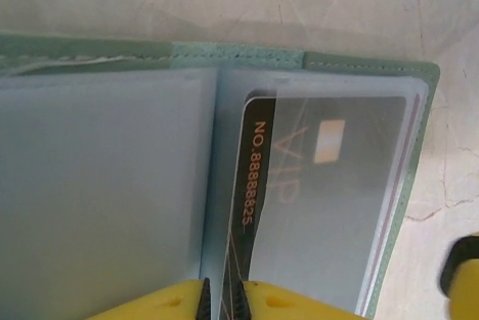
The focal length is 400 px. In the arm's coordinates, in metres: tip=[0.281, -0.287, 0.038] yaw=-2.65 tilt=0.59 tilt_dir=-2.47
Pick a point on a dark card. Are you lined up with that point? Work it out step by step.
Dark card: at (330, 199)
Where the gripper would land: (220, 297)
Error right in the picture ≈ 0.034 m
Error up in the picture ≈ 0.016 m
Picture right, in the arm's axes = (cos(yaw), sin(yaw)) = (cos(-2.65), sin(-2.65)) = (-0.882, -0.472)
Picture up, in the arm's axes = (-sin(yaw), cos(yaw)) = (0.472, -0.882)
Move = error right × picture right + error up × picture up = 0.034 × (-0.882, -0.472) + 0.016 × (0.472, -0.882) = (-0.022, -0.030) m
Goal = tip + move = (0.281, -0.287) + (-0.022, -0.030) = (0.259, -0.317) m
Distance to move = √((-0.022)² + (-0.030)²) = 0.037 m
Lined up (within 0.02 m)? 0.037 ≥ 0.02, so no
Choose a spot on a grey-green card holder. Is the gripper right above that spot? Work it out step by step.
Grey-green card holder: at (350, 64)
Where the gripper would land: (220, 297)
Error right in the picture ≈ 0.056 m
Error up in the picture ≈ 0.047 m
Picture right, in the arm's axes = (cos(yaw), sin(yaw)) = (cos(-2.65), sin(-2.65)) = (-0.882, -0.472)
Picture up, in the arm's axes = (-sin(yaw), cos(yaw)) = (0.472, -0.882)
Move = error right × picture right + error up × picture up = 0.056 × (-0.882, -0.472) + 0.047 × (0.472, -0.882) = (-0.027, -0.068) m
Goal = tip + move = (0.281, -0.287) + (-0.027, -0.068) = (0.254, -0.355) m
Distance to move = √((-0.027)² + (-0.068)²) = 0.073 m
Lined up (within 0.02 m)? 0.073 ≥ 0.02, so no
